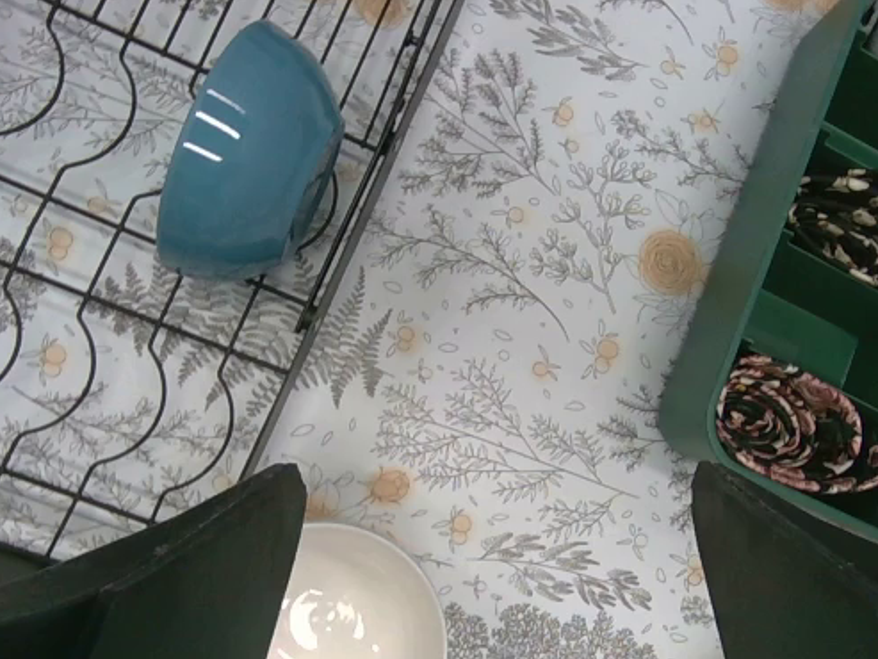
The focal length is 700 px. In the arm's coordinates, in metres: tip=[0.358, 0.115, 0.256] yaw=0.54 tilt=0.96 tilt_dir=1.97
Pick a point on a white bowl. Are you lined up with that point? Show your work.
White bowl: at (357, 652)
Spot straight below the gripper: (418, 456)
Gap right in the image ≈ -0.031 m
Gap up in the image ≈ -0.103 m
Image right, in the arm's axes = (cos(yaw), sin(yaw)) = (cos(0.54), sin(0.54)) = (0.858, 0.514)
Image up, in the arm's axes = (-sin(yaw), cos(yaw)) = (-0.514, 0.858)
Move = gap right × image right + gap up × image up = -0.031 × (0.858, 0.514) + (-0.103) × (-0.514, 0.858) = (0.026, -0.104) m
New position = tip + move = (0.358, 0.115) + (0.026, -0.104) = (0.384, 0.011) m
Distance to move = √(0.026² + (-0.104)²) = 0.107 m
Lined up (within 0.02 m)? 0.107 ≥ 0.02, so no
